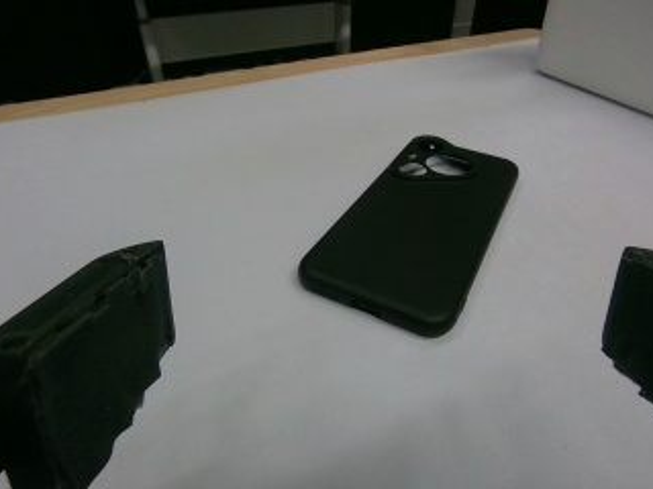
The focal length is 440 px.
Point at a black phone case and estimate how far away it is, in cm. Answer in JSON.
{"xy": [392, 261], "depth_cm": 21.1}
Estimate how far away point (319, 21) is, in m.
1.729
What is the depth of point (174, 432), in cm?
15.2
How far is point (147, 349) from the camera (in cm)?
8.2
